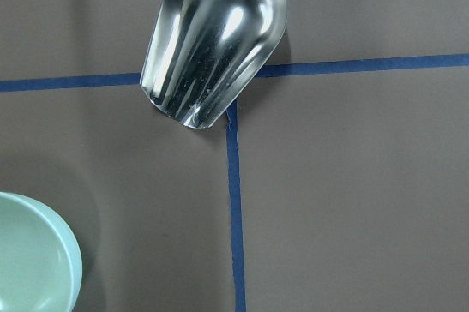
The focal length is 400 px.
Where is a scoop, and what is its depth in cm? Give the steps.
Position in the image: (212, 28)
Edge pixels: (160, 8), (279, 43)
Span in the image = sqrt((279 - 160)^2 + (43 - 8)^2) = 124 px
Actual span: about 9.7 cm
Depth = focal length * actual span / span in the image = 400 * 9.7 / 124 = 31.3 cm
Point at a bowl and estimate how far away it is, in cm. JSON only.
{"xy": [18, 268], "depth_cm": 35.2}
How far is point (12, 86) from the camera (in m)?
0.35
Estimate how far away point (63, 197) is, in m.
0.35
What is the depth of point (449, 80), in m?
0.34
